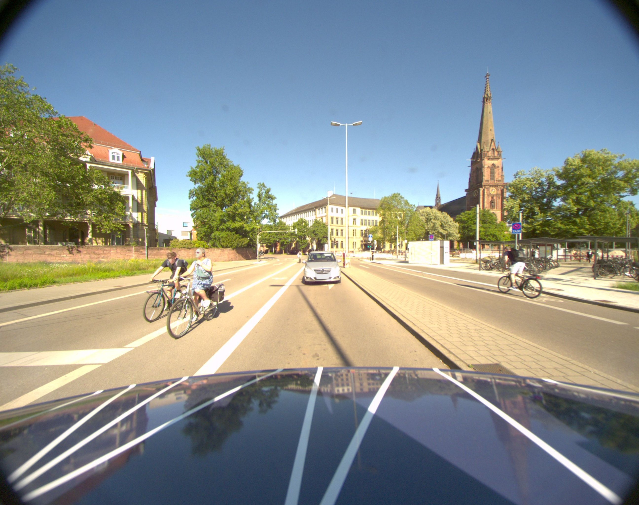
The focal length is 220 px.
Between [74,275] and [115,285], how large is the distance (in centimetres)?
363

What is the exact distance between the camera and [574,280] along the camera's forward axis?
43.8 ft

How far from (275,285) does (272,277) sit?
359 centimetres

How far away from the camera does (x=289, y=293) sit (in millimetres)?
9288

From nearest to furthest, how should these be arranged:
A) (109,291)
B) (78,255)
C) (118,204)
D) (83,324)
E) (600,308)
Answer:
(83,324), (600,308), (109,291), (78,255), (118,204)

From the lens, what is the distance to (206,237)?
6284 centimetres

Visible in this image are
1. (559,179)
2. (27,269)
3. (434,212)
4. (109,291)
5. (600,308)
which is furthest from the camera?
(434,212)

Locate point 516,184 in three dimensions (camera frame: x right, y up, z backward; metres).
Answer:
(44.04, 15.83, -50.42)

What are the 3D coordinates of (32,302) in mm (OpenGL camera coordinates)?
(-10103, -1670, -7855)

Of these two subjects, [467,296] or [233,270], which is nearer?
[467,296]

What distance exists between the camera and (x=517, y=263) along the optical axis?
755cm

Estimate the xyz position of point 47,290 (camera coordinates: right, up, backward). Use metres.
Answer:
(-12.23, -1.57, -10.03)

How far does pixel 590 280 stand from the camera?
1339 cm

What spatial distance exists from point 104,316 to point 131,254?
2640 centimetres

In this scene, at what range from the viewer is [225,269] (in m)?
22.1

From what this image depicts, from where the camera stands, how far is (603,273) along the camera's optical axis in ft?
44.6

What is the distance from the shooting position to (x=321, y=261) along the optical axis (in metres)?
11.4

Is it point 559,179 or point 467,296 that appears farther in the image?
point 559,179

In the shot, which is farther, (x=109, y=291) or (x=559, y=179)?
(x=559, y=179)

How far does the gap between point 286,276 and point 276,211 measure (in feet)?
111

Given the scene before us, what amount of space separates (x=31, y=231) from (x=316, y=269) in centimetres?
4213

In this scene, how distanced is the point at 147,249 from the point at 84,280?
18.5 metres

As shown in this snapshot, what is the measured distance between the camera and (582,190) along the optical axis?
42232 mm
